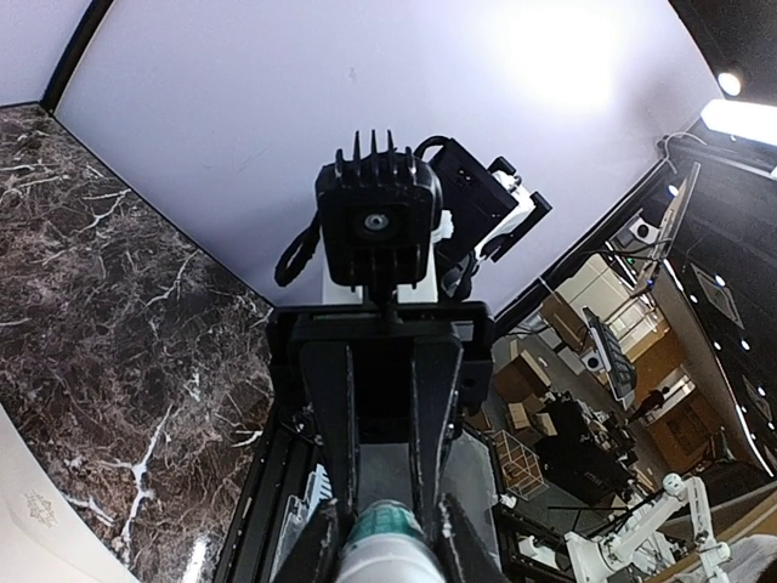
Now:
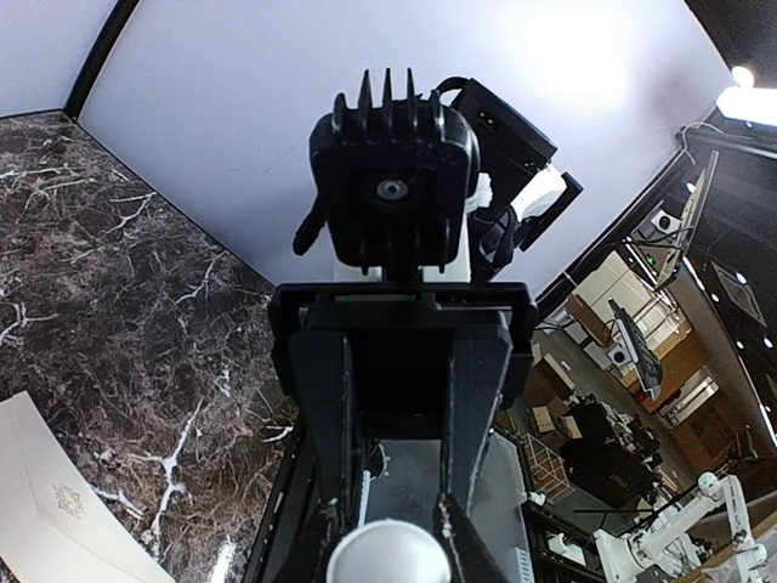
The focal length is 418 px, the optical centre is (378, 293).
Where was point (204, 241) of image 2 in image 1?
[177, 239]
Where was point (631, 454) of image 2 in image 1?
[606, 452]
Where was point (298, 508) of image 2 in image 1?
[266, 513]
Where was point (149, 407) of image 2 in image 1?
[119, 413]
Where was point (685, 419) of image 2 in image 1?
[661, 417]
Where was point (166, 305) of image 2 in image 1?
[138, 307]
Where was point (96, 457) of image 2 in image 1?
[67, 464]
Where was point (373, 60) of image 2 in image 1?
[353, 59]
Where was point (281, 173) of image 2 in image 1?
[256, 171]
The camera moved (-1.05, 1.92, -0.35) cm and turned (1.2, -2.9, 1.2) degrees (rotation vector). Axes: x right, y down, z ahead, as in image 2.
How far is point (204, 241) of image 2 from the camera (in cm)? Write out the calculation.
Match in image 1: (177, 239)
Lens distortion: too large to triangulate
Estimated depth ≈ 67.7 cm
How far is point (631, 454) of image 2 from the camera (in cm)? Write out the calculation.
Match in image 1: (606, 452)
Lens distortion: too large to triangulate
Estimated depth ≈ 284.8 cm
